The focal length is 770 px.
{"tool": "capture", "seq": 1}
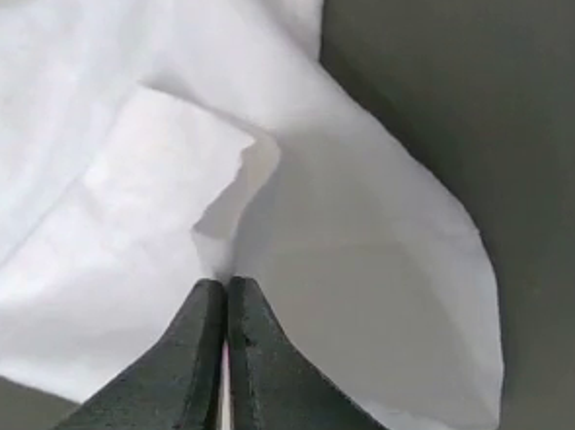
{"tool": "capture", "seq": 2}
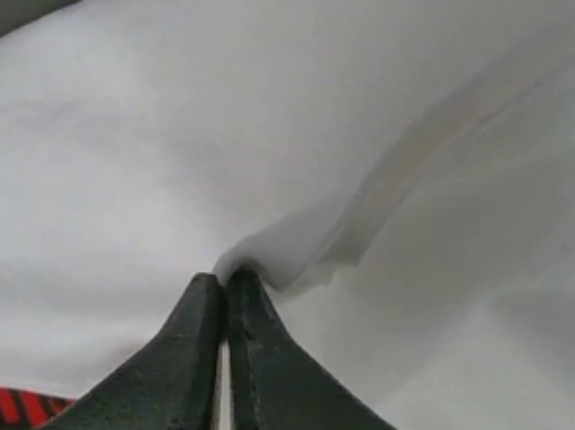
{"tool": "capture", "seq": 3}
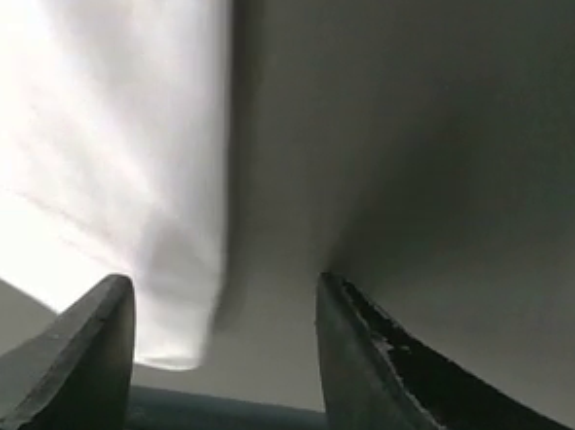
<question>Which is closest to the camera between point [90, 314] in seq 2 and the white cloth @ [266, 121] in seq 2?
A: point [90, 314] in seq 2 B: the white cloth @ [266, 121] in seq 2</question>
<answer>B</answer>
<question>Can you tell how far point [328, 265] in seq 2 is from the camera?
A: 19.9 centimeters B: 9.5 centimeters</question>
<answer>A</answer>
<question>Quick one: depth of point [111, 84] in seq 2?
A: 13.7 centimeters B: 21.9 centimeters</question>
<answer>B</answer>
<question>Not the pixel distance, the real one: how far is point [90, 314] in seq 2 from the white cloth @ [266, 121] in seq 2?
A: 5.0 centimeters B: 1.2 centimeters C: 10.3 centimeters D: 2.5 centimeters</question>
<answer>C</answer>
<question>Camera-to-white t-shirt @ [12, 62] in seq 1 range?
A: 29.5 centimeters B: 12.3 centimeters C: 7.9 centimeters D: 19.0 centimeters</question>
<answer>A</answer>
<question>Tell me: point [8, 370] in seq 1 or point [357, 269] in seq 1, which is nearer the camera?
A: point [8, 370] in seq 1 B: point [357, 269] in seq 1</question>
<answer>B</answer>
